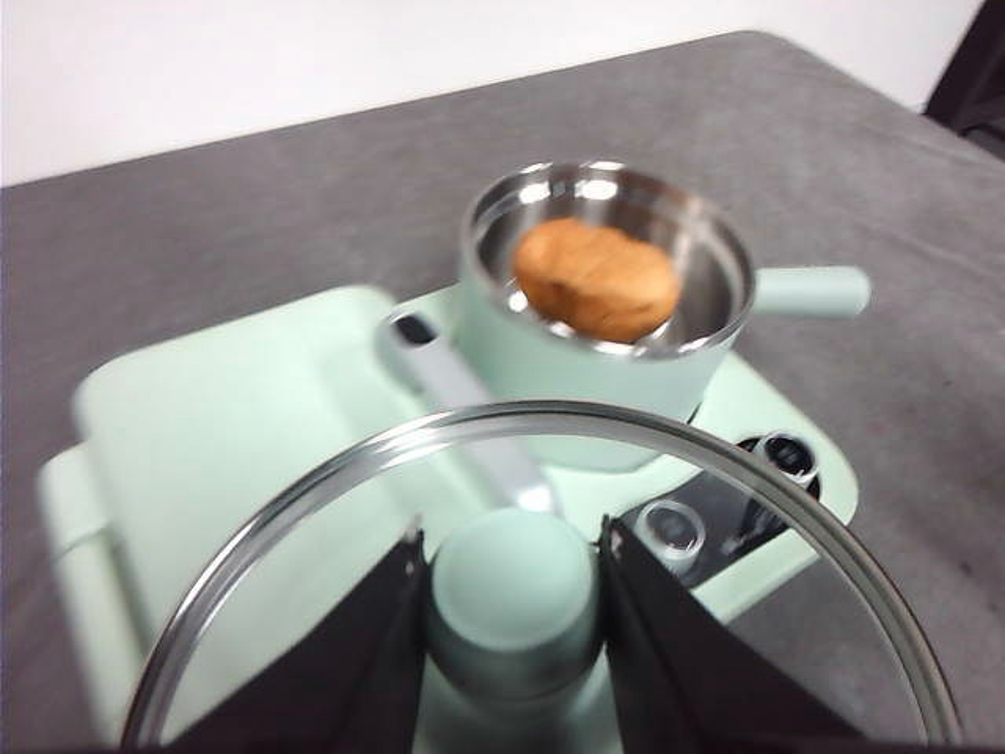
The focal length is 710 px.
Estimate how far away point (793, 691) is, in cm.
7.4
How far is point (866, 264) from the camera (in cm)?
63.7
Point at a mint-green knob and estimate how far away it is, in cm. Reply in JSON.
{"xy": [511, 616], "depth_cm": 10.4}
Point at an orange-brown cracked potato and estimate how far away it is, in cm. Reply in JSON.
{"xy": [594, 278], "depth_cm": 37.5}
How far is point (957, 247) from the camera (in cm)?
67.3
